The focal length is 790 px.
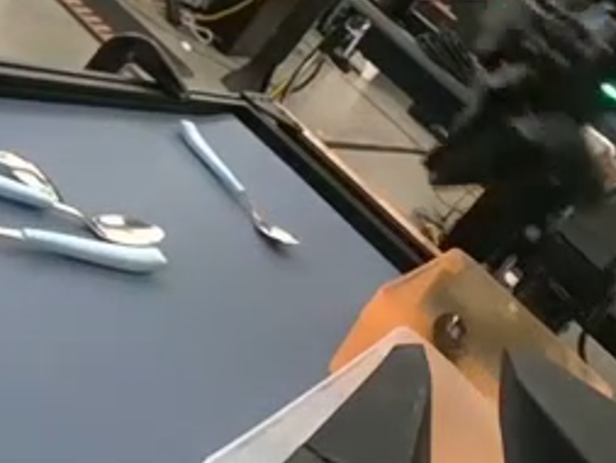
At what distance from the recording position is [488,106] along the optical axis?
52.6 cm

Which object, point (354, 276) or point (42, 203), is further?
point (354, 276)

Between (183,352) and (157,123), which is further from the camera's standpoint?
(157,123)

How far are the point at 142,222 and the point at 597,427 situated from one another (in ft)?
1.458

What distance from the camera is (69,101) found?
595 millimetres

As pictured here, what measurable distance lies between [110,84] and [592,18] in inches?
14.25

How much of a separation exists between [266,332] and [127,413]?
0.504 feet

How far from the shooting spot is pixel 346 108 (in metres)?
3.007

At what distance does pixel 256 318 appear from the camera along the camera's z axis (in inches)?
20.27

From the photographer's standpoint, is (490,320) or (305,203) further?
(305,203)

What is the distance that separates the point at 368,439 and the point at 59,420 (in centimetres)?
29.0

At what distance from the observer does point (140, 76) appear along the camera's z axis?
697mm

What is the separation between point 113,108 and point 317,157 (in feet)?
0.938

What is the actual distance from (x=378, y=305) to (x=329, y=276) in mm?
163

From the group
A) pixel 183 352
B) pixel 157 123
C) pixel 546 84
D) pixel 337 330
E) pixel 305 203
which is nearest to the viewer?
pixel 183 352

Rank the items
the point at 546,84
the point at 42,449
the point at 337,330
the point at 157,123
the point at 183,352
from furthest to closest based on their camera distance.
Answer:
the point at 157,123
the point at 337,330
the point at 546,84
the point at 183,352
the point at 42,449

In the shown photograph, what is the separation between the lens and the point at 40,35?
276.0cm

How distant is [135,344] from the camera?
0.412m

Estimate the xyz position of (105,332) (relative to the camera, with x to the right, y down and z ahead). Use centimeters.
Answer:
(-9.9, 5.1, 40.7)

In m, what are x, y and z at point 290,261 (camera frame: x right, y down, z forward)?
(-0.011, 0.024, 0.623)

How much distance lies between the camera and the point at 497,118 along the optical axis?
52.1cm

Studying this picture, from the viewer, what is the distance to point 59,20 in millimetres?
2985

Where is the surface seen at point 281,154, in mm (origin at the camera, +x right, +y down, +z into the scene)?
(-25, -79, 825)
